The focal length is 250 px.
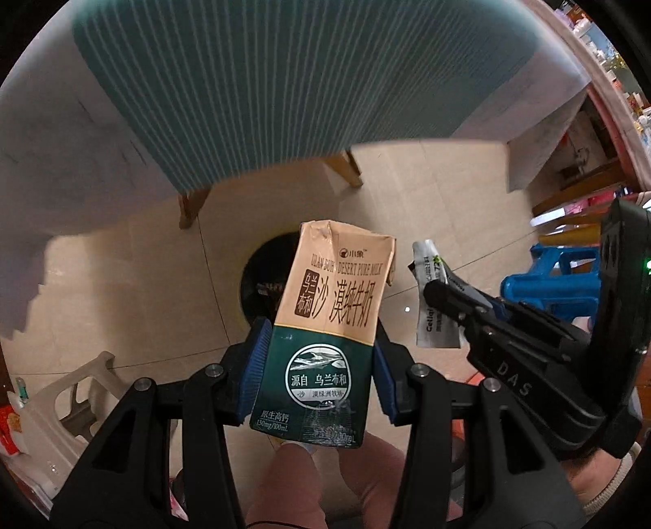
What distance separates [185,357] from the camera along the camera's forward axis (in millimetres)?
622

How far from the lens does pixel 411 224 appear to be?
0.75 meters

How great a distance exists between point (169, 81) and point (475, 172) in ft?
3.46

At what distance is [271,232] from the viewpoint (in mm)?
698

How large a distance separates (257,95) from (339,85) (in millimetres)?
36

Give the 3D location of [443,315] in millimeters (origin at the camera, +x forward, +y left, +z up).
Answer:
(179, -99, -46)

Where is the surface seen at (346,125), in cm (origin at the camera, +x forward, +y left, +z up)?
(12.3, -1.5, 7.1)

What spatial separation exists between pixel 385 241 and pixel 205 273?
65.2cm

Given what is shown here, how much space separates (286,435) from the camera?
0.08 meters

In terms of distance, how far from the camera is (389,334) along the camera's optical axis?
0.70 metres

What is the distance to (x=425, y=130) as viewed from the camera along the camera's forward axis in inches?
5.87

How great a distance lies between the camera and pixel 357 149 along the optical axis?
0.76 meters

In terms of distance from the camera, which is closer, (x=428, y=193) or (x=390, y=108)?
(x=390, y=108)

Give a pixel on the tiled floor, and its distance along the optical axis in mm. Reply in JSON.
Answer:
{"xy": [122, 261], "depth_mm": 620}

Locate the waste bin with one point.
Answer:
(261, 281)

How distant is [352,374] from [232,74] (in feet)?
0.41

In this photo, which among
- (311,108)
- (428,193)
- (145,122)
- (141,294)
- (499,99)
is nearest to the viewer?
(145,122)

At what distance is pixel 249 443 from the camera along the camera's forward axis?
0.61m

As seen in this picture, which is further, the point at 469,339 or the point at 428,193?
the point at 428,193
